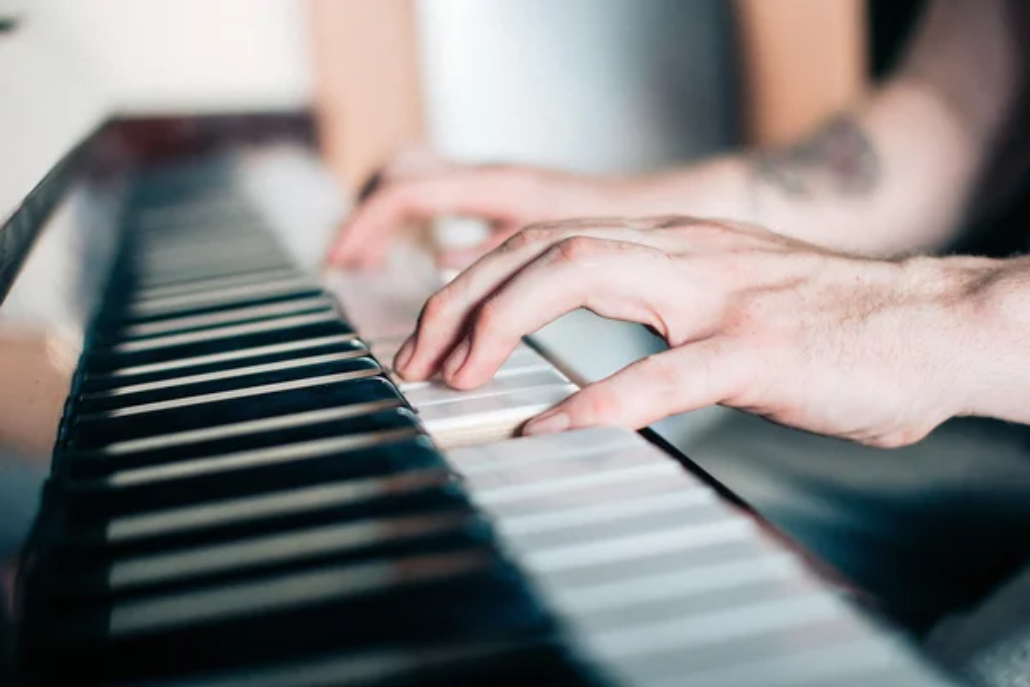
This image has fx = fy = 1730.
* **the black piano key located at (258, 557) major axis length:** 9.0 cm.
* **dist the black piano key located at (258, 557) to the white piano key located at (711, 626):** 9.2 cm.
* **distance from camera to the black piano key located at (258, 557):** 34.9 cm.
